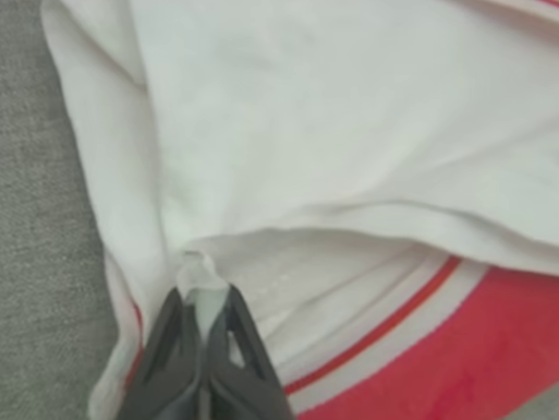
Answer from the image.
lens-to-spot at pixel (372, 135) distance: 0.13 m
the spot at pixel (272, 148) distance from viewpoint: 0.12 m
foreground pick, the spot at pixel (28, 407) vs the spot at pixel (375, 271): the spot at pixel (28, 407)
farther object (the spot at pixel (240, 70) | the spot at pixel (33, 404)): the spot at pixel (240, 70)
